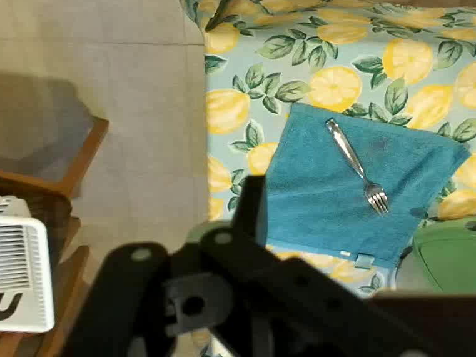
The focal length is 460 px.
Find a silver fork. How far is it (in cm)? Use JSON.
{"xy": [374, 192], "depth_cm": 76.0}
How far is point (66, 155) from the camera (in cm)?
153.4
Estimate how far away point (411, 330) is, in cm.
7.8
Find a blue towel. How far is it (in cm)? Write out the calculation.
Pixel: (324, 221)
Opposite edges: (267, 169), (429, 205)
Size in the image = √((429 − 267)² + (205 − 169)²) = 166 px
Physical size ≈ 29.2 cm
Distance = focal length × physical size / size in the image = 460 × 29.2 / 166 = 80.9 cm
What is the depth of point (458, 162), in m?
0.759
